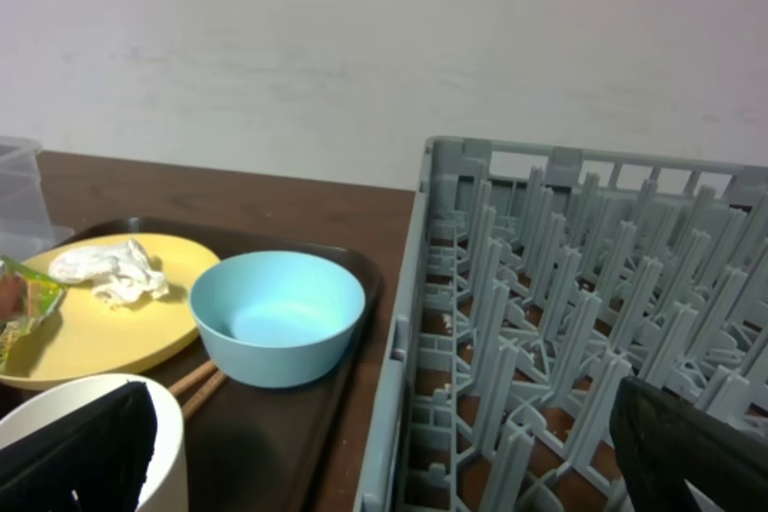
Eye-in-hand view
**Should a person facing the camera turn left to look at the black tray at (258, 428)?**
no

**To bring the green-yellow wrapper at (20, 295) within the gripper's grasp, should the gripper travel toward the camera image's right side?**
no

